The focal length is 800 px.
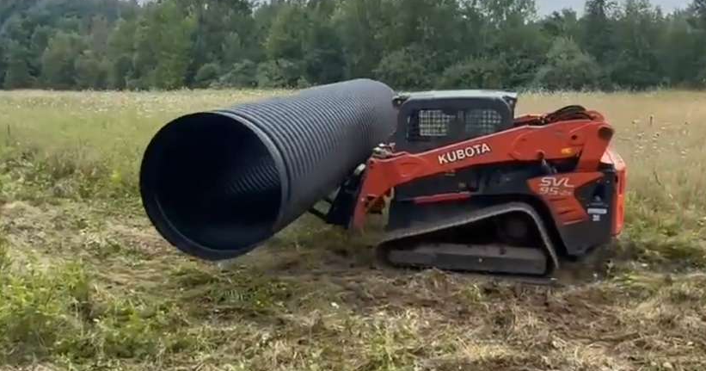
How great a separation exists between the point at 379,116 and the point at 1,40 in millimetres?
38709

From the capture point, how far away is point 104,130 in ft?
41.1

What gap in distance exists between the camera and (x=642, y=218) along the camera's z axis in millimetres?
7512

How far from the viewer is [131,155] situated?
1022 centimetres

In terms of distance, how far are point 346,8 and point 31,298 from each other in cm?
4409

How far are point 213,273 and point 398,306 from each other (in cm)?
152

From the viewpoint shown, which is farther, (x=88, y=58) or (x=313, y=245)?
(x=88, y=58)

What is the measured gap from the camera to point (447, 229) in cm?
656

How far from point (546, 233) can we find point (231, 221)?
8.14 feet

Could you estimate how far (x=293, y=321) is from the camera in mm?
5168

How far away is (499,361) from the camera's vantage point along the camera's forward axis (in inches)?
181

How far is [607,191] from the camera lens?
631cm

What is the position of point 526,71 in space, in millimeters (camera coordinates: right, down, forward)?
(9080, -5995, 42285)

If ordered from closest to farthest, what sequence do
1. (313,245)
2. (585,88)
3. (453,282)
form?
(453,282) < (313,245) < (585,88)

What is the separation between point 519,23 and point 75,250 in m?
42.8

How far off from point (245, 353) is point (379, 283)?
66.1 inches

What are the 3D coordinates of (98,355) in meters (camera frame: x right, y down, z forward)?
(-1.42, 0.95, 4.45)

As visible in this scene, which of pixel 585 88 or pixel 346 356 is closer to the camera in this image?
pixel 346 356

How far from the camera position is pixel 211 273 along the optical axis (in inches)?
242

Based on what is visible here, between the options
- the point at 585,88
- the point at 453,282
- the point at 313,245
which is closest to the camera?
the point at 453,282

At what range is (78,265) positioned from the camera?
5.71m

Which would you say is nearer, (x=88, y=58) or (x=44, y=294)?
(x=44, y=294)

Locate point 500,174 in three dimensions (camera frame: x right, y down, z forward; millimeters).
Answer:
(1173, -90, 6462)
